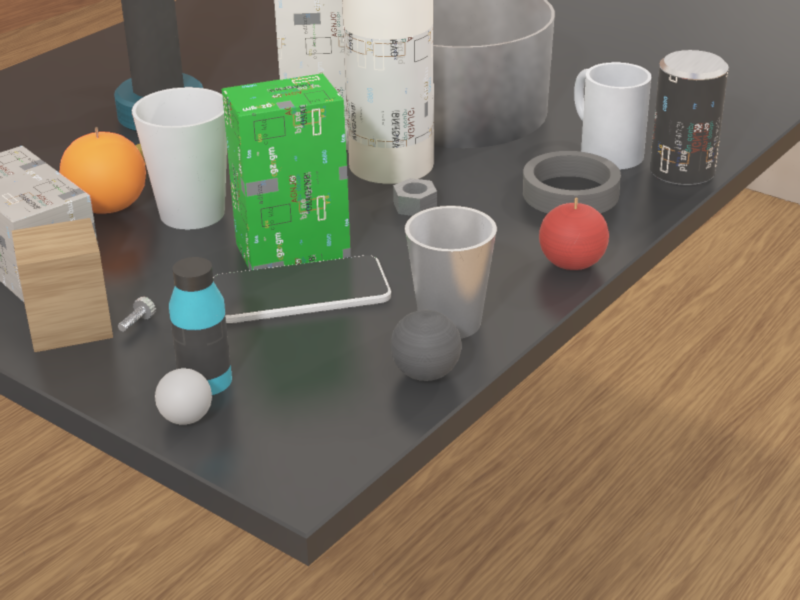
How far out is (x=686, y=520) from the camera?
2.185 metres

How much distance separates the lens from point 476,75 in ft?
4.533

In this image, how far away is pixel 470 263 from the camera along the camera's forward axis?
1.077m

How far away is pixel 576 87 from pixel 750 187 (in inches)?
71.66

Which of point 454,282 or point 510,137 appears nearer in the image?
point 454,282

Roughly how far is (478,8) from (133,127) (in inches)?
16.39

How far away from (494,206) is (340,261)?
0.187 m

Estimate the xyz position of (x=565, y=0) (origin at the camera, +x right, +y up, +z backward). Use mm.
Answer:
(222, 402, -1798)

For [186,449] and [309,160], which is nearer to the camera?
[186,449]

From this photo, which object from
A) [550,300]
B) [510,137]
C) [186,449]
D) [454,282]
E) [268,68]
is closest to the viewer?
[186,449]

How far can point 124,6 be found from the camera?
142.1 centimetres

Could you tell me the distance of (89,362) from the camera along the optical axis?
1105 millimetres

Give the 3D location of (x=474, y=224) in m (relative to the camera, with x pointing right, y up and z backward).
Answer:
(0.063, 0.063, -1.123)

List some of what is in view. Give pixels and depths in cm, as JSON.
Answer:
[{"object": "can", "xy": [688, 117], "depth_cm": 130.2}, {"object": "cup", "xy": [185, 154], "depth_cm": 123.6}]

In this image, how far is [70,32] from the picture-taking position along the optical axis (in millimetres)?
4054

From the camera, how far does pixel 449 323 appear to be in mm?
1055

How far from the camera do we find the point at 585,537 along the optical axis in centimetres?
215.5

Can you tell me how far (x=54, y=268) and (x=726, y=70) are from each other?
2.169 ft
